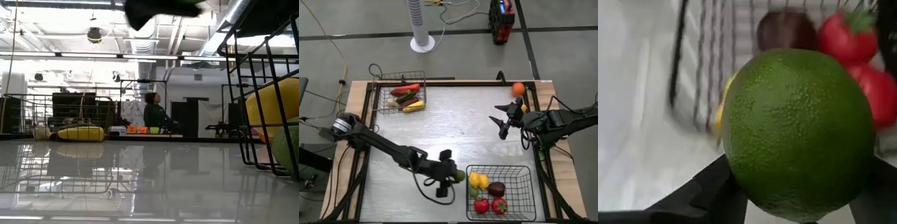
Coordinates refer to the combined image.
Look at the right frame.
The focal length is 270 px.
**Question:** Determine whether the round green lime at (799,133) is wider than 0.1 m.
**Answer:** Nope.

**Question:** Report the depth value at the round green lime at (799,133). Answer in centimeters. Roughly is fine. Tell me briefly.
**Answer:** Measured from the camera, the round green lime at (799,133) is 7 cm away.

